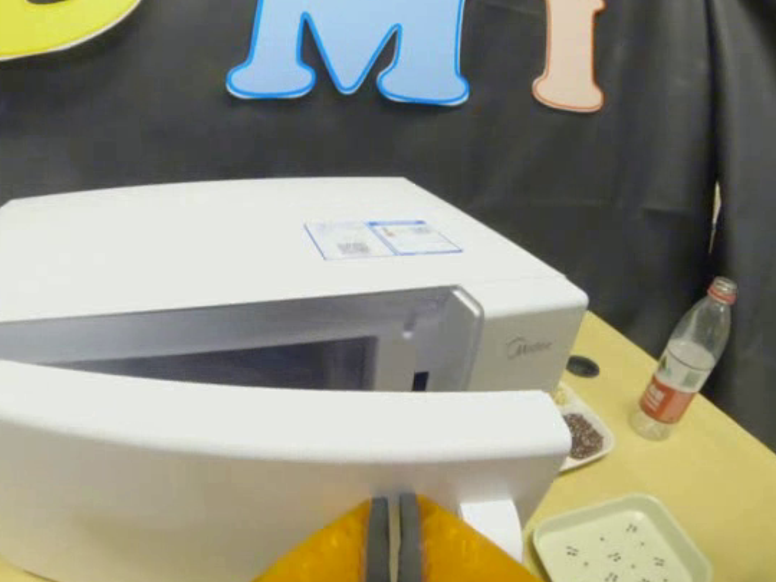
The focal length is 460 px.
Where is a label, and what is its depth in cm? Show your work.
Location: (375, 239)
Edges: (313, 241), (445, 236)
Apparent size = √((445 − 313)² + (241 − 236)²) = 132 px
Physical size ≈ 9.0 cm
Depth = focal length × physical size / apparent size = 460 × 9.0 / 132 = 31.4 cm
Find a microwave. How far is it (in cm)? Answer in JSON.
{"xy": [134, 397], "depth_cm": 12.3}
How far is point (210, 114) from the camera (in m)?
0.50
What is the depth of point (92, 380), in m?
0.12
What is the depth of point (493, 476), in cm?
13.4
